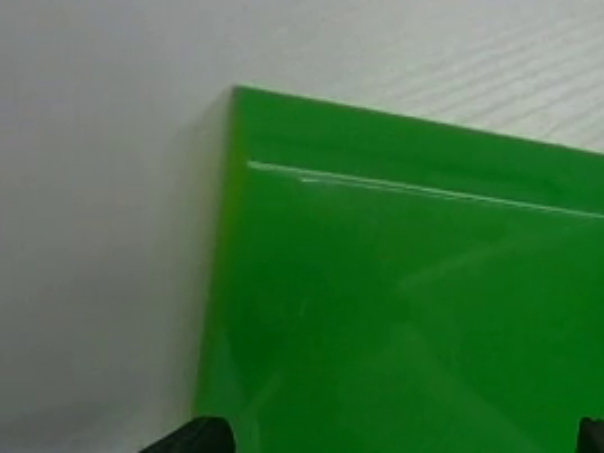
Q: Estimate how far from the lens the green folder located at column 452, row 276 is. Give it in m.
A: 0.177 metres
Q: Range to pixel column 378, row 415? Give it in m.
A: 0.182 metres
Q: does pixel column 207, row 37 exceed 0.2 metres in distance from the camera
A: no
